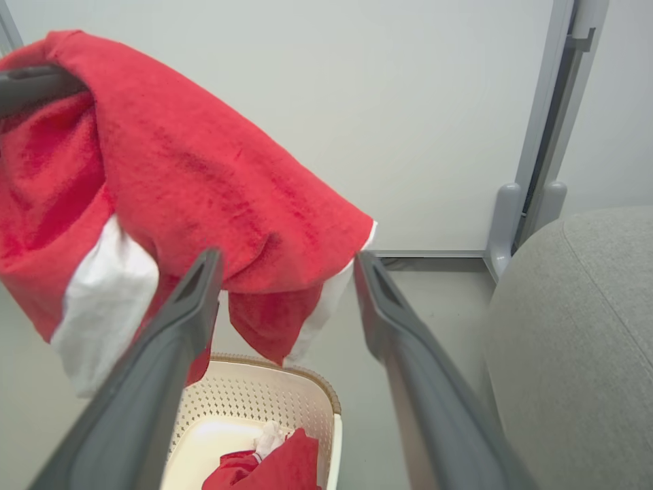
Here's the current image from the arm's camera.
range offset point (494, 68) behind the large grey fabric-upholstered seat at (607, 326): 27.7 cm.
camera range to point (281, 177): 13.1 cm.
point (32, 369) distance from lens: 65.5 cm.
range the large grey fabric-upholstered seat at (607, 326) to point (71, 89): 38.9 cm.
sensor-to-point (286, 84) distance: 59.9 cm.
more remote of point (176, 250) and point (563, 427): Point (563, 427).
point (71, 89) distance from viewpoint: 11.8 cm.
